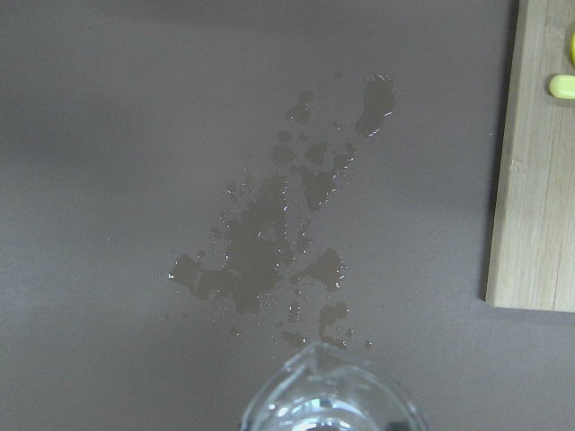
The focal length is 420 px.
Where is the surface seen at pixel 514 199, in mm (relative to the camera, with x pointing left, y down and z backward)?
(-225, -14, -414)

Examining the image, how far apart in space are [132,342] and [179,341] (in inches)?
1.88

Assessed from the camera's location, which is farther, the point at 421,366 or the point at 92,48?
the point at 421,366

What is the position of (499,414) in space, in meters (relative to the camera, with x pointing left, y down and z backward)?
(-0.228, 0.217, -0.448)

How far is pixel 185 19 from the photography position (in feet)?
1.337

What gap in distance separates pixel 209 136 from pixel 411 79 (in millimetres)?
212

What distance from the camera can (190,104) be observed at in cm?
41.3

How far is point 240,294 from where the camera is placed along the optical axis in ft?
1.407

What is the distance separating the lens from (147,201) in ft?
1.373

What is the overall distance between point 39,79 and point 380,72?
0.338 m

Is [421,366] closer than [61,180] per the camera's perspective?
No

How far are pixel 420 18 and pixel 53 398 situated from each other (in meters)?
0.540

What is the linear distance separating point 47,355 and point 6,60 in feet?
0.976

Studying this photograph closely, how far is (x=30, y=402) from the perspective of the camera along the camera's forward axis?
428 millimetres

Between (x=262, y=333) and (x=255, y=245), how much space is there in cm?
9.3

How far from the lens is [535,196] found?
0.414 meters

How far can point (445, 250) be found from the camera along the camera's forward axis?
0.433m

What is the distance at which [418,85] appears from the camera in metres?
0.420

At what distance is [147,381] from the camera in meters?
0.431

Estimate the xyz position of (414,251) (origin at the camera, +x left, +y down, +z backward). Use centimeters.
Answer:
(-13.1, 3.9, -43.2)
